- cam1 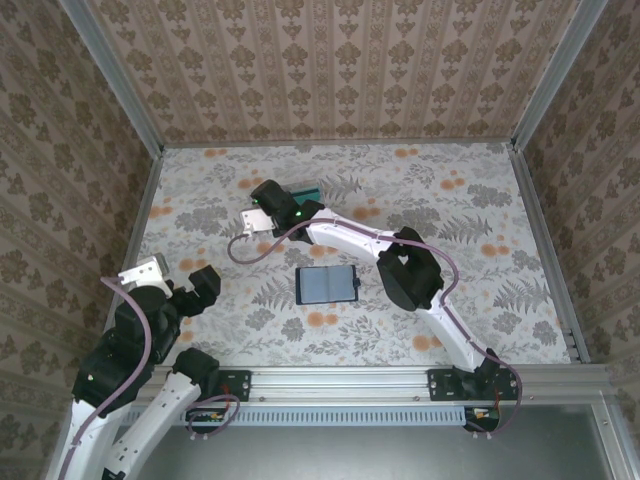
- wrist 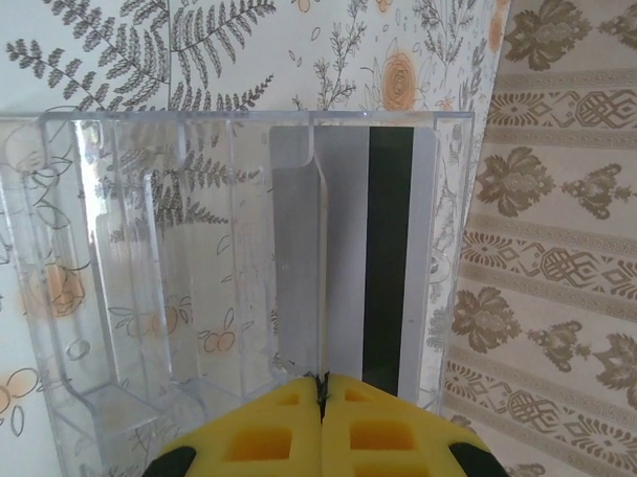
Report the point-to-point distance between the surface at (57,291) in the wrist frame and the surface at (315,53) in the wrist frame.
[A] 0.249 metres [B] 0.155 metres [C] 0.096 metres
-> B
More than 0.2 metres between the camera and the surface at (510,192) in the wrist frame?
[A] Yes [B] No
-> A
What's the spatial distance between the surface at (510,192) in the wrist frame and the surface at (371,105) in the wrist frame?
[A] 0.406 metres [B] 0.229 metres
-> B
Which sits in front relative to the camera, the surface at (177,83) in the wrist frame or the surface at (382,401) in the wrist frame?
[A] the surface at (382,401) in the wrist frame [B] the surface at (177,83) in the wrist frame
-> A
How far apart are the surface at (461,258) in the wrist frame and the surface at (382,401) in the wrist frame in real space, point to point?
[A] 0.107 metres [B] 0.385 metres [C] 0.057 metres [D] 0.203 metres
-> B
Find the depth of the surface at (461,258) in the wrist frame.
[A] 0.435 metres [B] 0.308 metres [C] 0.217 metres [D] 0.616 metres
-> A
